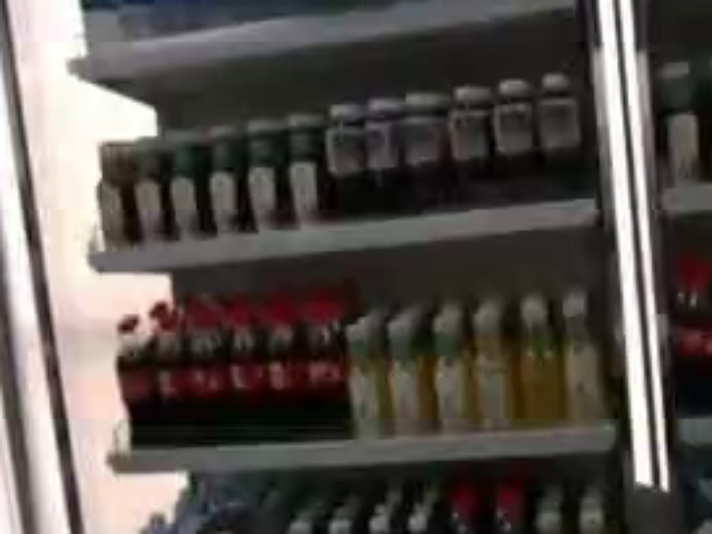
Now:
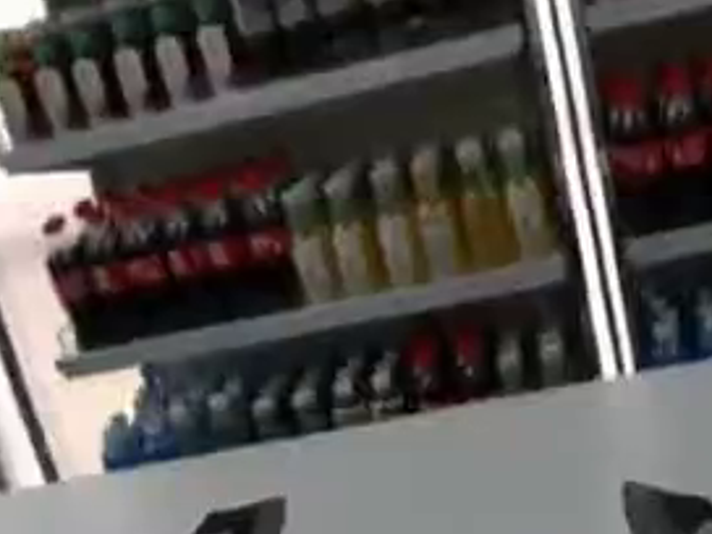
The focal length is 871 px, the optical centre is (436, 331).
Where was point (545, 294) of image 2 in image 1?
[592, 460]
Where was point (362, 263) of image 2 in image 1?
[415, 403]
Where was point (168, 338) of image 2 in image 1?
[218, 449]
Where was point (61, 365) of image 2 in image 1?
[111, 459]
